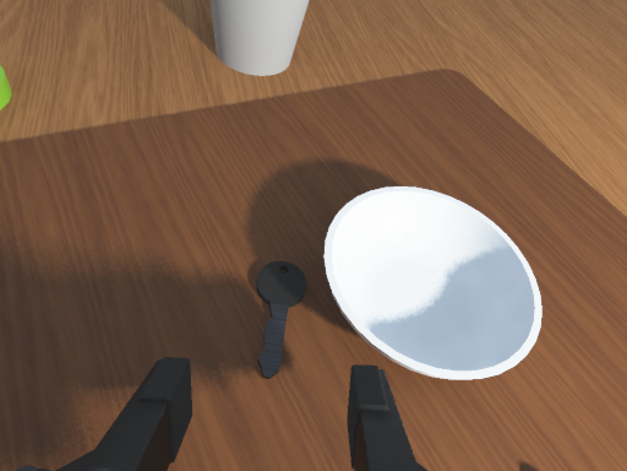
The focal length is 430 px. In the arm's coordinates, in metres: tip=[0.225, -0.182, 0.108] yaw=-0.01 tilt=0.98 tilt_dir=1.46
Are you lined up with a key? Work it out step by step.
Key: pixel (278, 302)
Going straight down, the gripper lands at: (262, 412)
Gap right in the image ≈ 0.002 m
Gap up in the image ≈ 0.043 m
Image right, in the arm's axes = (cos(yaw), sin(yaw)) = (cos(-0.01), sin(-0.01)) = (1.000, -0.010)
Image up, in the arm's axes = (-sin(yaw), cos(yaw)) = (0.010, 1.000)
Move = gap right × image right + gap up × image up = 0.002 × (1.000, -0.010) + 0.043 × (0.010, 1.000) = (0.002, 0.043) m
Goal = tip + move = (0.225, -0.182) + (0.002, 0.043) = (0.227, -0.139) m
Length of the move = √(0.002² + 0.043²) = 0.043 m
Lined up (within 0.02 m)? 0.043 ≥ 0.02, so no
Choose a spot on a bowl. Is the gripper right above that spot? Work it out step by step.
Bowl: pixel (432, 283)
Going straight down, the gripper lands at: (262, 412)
Gap right in the image ≈ 0.071 m
Gap up in the image ≈ 0.062 m
Image right, in the arm's axes = (cos(yaw), sin(yaw)) = (cos(-0.01), sin(-0.01)) = (1.000, -0.010)
Image up, in the arm's axes = (-sin(yaw), cos(yaw)) = (0.010, 1.000)
Move = gap right × image right + gap up × image up = 0.071 × (1.000, -0.010) + 0.062 × (0.010, 1.000) = (0.072, 0.061) m
Goal = tip + move = (0.225, -0.182) + (0.072, 0.061) = (0.297, -0.121) m
Length of the move = √(0.072² + 0.061²) = 0.094 m
Lined up (within 0.02 m)? 0.094 ≥ 0.02, so no
